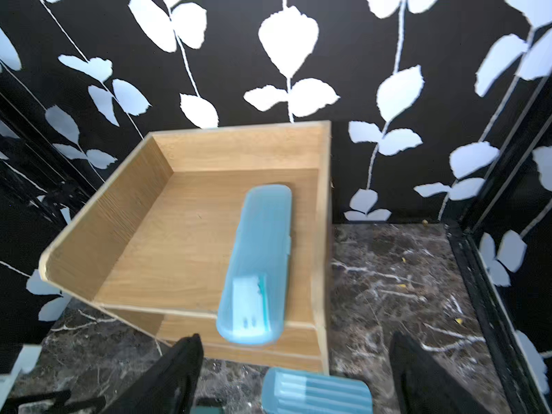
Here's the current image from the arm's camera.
the spot at pixel 426,138/the spot at pixel 359,280 farther from lens = The spot at pixel 359,280.
the spot at pixel 351,178 z distance from camera = 24.2 in.
straight-line distance the spot at pixel 351,178 to the spot at pixel 359,280 = 10.0 in.
the spot at pixel 29,37/the spot at pixel 540,63 farther from lens = The spot at pixel 29,37.
depth to the spot at pixel 283,259 = 11.2 in.
the spot at pixel 293,109 z-depth = 19.6 in.
